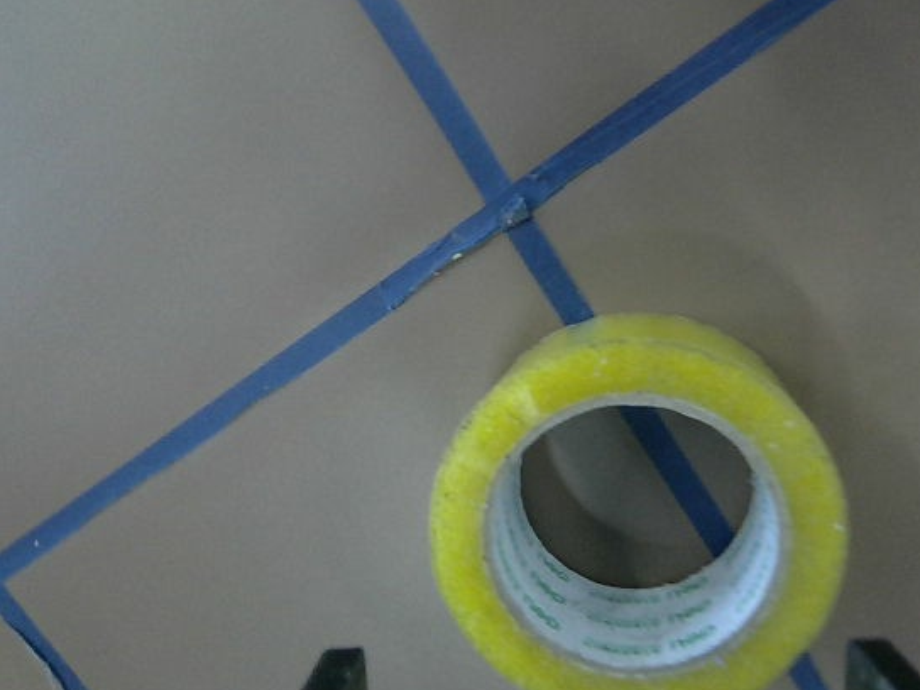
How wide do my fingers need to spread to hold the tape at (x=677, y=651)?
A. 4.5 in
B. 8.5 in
A. 4.5 in

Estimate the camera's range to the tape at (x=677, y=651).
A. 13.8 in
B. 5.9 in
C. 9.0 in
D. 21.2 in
C. 9.0 in

